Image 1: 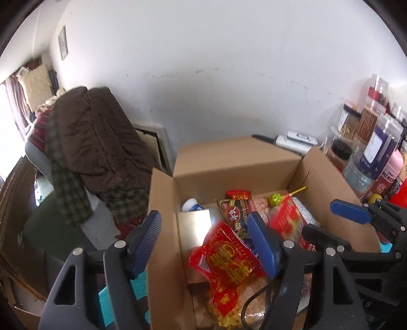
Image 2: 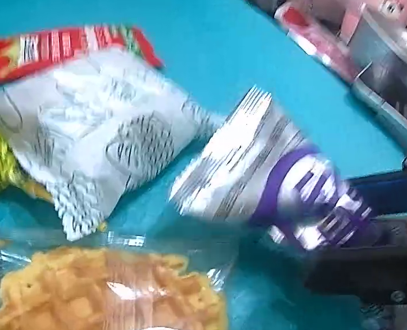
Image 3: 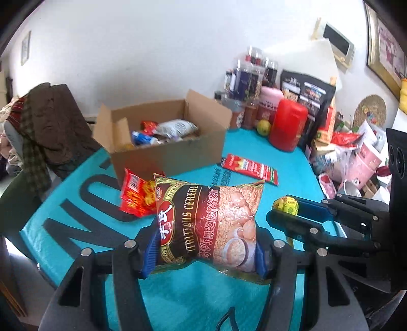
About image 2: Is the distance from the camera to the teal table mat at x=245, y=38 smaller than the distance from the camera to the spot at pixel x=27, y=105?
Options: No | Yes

No

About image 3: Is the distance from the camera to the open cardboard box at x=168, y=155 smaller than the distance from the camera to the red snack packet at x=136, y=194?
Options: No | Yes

No

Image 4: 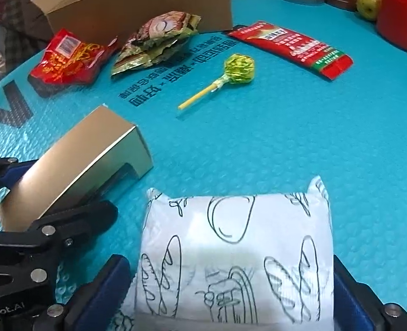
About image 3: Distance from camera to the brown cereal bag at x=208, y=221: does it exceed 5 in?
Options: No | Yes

No

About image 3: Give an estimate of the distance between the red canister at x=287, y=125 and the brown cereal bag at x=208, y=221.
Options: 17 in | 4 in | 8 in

17 in

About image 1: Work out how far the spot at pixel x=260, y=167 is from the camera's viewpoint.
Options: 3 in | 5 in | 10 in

10 in

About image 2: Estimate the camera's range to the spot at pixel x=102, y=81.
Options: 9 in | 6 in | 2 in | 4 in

6 in

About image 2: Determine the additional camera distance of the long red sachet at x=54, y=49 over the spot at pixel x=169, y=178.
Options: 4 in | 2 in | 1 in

2 in

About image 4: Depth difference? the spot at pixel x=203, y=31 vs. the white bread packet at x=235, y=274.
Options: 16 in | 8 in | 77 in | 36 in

8 in

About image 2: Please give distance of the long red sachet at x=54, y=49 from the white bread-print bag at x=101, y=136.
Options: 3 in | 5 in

5 in

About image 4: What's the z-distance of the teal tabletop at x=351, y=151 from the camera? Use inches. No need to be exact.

6 in

